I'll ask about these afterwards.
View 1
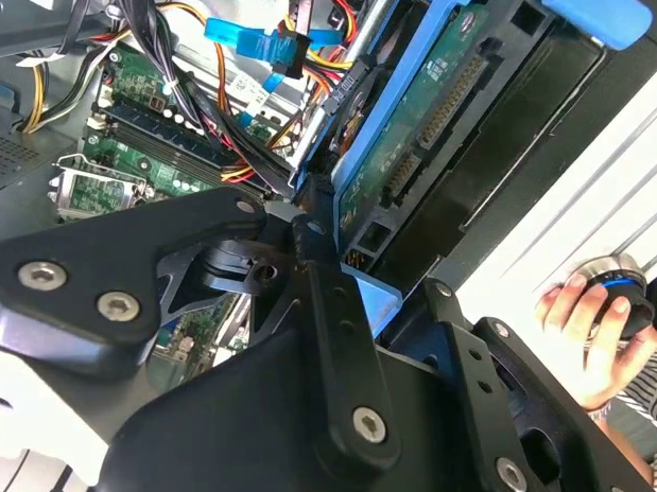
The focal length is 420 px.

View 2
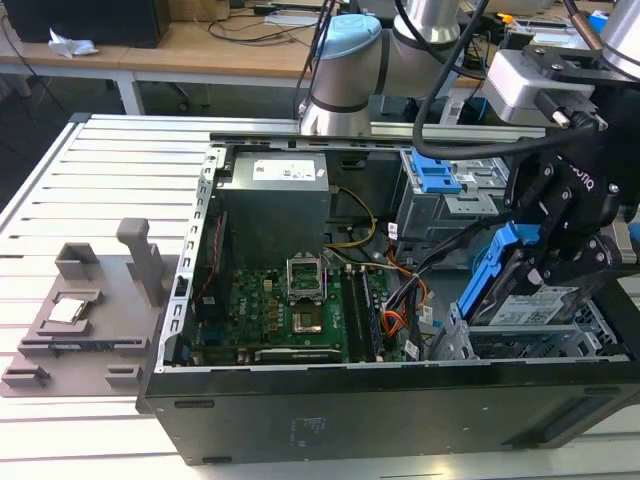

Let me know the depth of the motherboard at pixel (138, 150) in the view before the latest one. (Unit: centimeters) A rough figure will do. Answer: 34
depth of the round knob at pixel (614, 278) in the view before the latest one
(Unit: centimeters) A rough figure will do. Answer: 39
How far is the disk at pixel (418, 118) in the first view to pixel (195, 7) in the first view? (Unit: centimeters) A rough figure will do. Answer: 26
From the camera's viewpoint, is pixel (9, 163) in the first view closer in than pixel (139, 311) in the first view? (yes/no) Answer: No.
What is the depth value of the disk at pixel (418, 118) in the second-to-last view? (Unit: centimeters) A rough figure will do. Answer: 11
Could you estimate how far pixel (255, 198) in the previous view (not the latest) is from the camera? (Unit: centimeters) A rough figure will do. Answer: 11
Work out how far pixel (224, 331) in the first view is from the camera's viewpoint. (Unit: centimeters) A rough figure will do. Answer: 35
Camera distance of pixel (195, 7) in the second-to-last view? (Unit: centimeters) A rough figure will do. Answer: 30
